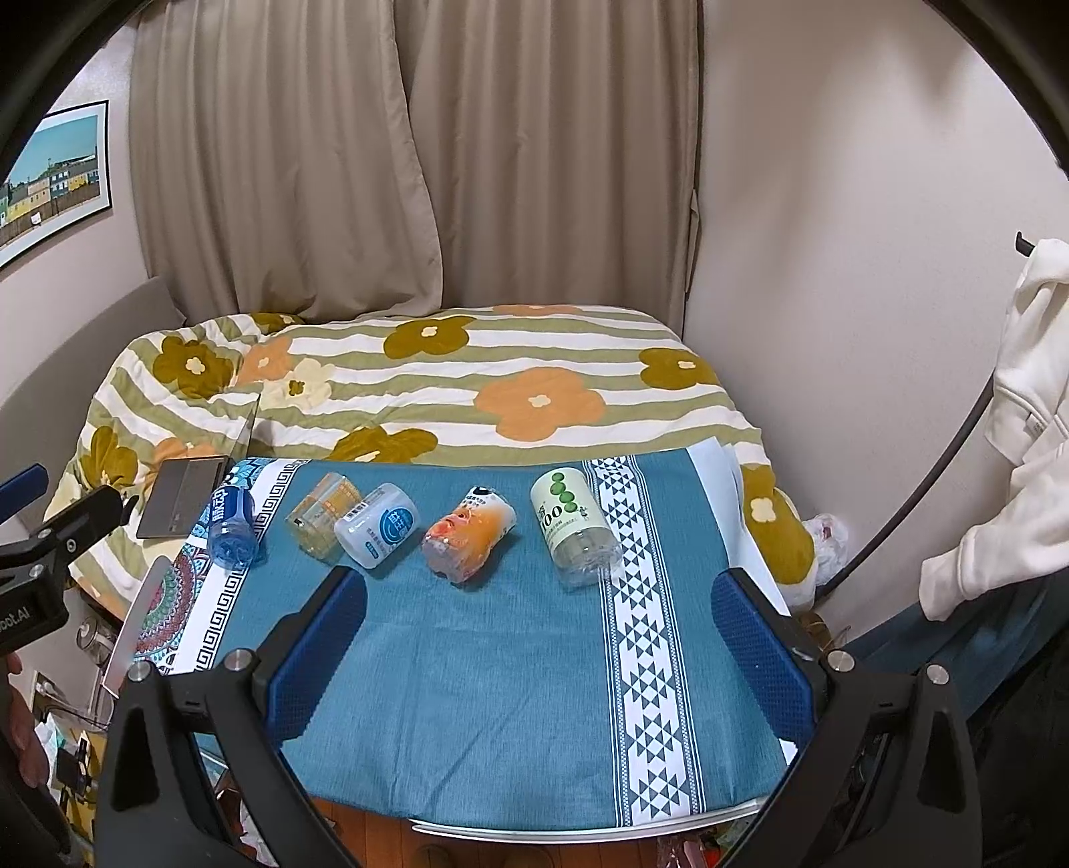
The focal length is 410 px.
If I pad the canvas so the yellow-orange cup at (x=325, y=511) ends up centred, which side needs no padding, right or left? -> Right
If the wrist rolled 180 degrees so the camera is upside down, would the yellow-orange cup at (x=325, y=511) show up to the left or right of the white-green cup at (x=572, y=525)? -> Right
